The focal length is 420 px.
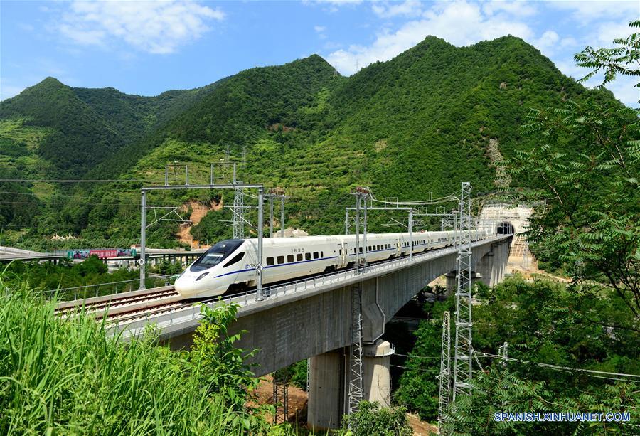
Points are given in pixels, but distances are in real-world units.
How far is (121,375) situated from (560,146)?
389 inches

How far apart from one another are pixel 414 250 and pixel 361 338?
669 inches

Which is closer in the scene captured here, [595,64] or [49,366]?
[49,366]

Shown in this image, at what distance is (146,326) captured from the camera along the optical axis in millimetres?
7051

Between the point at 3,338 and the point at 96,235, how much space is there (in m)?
84.2

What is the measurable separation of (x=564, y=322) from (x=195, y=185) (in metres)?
15.4

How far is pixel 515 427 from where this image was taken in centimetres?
800

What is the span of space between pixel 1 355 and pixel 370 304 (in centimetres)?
2462

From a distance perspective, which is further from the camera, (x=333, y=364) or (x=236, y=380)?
(x=333, y=364)

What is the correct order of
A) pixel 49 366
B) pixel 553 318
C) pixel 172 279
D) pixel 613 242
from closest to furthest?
pixel 49 366 → pixel 613 242 → pixel 553 318 → pixel 172 279

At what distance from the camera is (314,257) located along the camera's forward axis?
2298cm

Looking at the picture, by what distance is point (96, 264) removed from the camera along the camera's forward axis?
42031mm

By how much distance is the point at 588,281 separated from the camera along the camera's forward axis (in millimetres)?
8914

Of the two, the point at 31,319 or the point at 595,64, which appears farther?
the point at 595,64

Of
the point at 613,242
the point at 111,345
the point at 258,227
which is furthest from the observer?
the point at 258,227

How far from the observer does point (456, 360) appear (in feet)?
74.6

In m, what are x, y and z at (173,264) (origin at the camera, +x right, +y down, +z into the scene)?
(-19.94, 6.41, 57.38)

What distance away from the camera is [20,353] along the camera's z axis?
4340 mm

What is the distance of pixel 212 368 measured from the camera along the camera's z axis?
6.77 meters

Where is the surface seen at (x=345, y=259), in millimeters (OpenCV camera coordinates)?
(1583, 2631, 26359)

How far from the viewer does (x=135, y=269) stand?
167ft

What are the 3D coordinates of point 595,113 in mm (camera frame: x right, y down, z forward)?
(4865, -1846, 7422)

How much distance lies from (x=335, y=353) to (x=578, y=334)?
21.0 metres
